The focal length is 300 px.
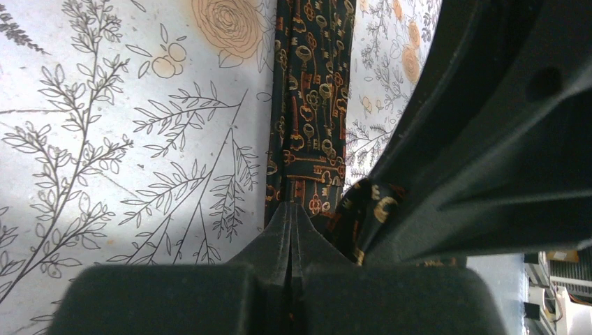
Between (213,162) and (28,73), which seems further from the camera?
(213,162)

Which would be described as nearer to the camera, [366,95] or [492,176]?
[492,176]

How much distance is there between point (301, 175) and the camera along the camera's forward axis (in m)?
0.165

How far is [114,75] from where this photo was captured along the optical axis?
0.113 metres

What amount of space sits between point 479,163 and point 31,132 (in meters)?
0.141

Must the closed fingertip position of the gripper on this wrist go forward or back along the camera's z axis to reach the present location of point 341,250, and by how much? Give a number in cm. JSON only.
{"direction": "back", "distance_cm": 3.0}

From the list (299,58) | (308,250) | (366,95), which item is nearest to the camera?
(308,250)

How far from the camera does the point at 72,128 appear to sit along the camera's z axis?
10.3 cm

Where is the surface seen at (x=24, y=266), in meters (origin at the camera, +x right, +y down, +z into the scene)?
(-0.084, 0.030, 0.091)

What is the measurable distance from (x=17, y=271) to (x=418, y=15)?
390 millimetres

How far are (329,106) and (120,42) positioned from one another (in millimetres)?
117

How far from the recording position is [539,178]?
0.097 meters

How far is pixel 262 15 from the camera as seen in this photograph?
0.556 feet

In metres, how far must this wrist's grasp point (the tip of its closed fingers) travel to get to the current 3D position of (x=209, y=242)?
0.042

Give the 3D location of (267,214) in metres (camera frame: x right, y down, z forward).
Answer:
(-0.016, 0.023, 0.158)

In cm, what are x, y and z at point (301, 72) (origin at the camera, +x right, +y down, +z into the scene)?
(0.2, -5.8, 17.7)

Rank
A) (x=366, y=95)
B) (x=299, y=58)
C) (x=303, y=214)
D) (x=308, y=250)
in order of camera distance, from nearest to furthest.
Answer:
(x=308, y=250) < (x=303, y=214) < (x=299, y=58) < (x=366, y=95)

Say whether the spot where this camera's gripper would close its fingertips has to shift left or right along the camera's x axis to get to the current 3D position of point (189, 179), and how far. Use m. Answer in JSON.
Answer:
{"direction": "left", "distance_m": 0.045}

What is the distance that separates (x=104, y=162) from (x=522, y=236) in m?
0.154

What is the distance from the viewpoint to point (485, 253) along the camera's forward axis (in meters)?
0.109

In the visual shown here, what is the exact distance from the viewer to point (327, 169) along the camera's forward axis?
0.179 metres

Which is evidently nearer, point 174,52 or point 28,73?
point 28,73

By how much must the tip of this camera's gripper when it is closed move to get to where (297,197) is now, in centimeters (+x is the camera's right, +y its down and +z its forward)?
(0.2, -0.4, 1.3)

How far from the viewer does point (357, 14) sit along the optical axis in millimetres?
242

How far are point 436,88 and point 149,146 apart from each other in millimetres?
113

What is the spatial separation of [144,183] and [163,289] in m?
0.098

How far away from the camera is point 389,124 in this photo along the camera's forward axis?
0.266 m
